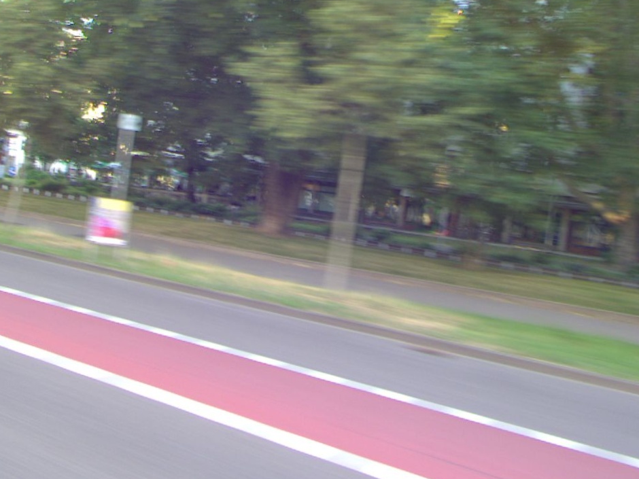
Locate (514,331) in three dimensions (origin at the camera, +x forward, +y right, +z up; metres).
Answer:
(10.98, 3.00, -1.36)

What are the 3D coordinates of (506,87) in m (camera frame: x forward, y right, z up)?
(14.25, 3.81, 3.03)

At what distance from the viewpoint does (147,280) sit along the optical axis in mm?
11750

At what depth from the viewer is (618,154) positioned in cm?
1568

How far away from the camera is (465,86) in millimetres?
14649

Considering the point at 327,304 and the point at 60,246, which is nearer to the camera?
the point at 327,304

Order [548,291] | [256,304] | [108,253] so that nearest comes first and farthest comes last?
[256,304] < [108,253] < [548,291]

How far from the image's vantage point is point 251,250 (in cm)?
1791

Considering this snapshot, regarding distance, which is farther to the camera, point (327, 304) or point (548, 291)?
point (548, 291)

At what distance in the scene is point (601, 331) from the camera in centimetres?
1136

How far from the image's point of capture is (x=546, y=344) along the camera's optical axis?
9.62 m

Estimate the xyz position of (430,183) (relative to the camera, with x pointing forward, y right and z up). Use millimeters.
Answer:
(16180, 2572, 1293)

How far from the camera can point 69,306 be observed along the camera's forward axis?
8304 mm

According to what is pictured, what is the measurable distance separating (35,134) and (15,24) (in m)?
2.59

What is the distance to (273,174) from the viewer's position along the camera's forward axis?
20.3m

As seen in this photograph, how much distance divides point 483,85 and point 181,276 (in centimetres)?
720

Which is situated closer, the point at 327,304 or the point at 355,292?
the point at 327,304

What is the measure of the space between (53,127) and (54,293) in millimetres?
7569

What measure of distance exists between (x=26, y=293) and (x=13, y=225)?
9954 mm

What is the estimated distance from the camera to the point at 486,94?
14666 mm

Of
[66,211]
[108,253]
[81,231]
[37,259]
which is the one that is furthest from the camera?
[66,211]

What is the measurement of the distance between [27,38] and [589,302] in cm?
1370

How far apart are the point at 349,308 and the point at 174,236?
30.6ft
